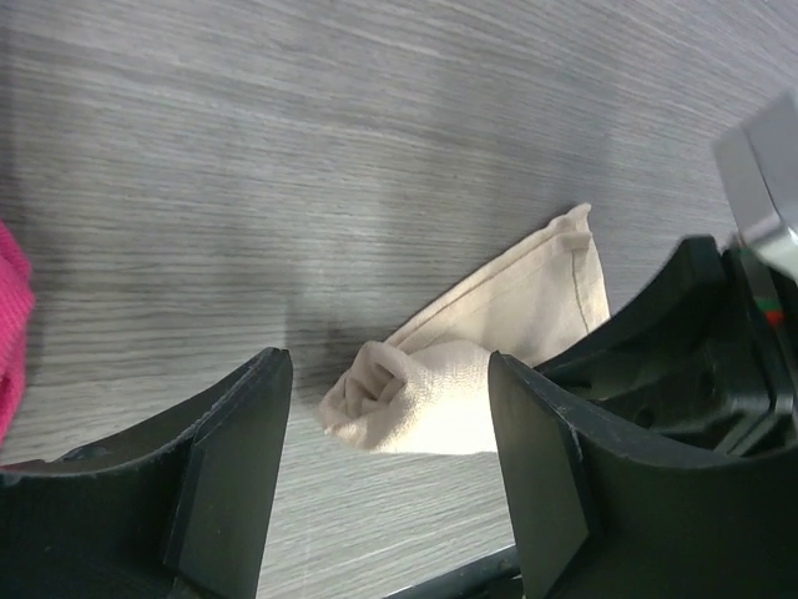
Question: how far away is the pink-red cloth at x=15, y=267 from the camera in this shot
Answer: 13 cm

Question: Quick one: lateral offset from the jaws to the pink-red cloth?
Answer: Left by 10 cm

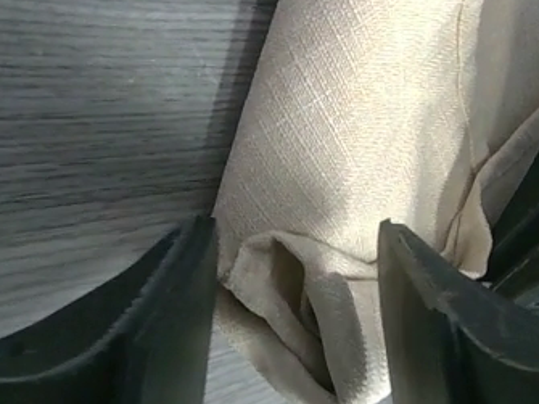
Question: how far away is the cloth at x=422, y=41 from the camera in this shot
Answer: 17 cm

Question: Quick one: lateral offset from the jaws to the cloth?
Answer: Right by 3 cm

